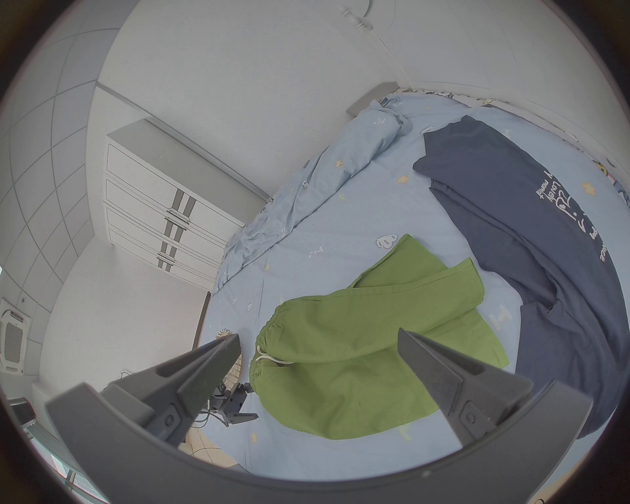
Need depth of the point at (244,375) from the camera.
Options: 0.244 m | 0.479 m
0.479 m
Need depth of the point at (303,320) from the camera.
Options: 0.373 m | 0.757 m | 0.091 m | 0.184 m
0.373 m
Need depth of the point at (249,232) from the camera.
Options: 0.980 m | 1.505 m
0.980 m
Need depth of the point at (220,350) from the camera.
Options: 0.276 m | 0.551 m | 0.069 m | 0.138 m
0.069 m
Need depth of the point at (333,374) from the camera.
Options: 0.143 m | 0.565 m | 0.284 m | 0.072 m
0.284 m
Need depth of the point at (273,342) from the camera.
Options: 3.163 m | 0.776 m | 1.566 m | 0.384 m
0.384 m
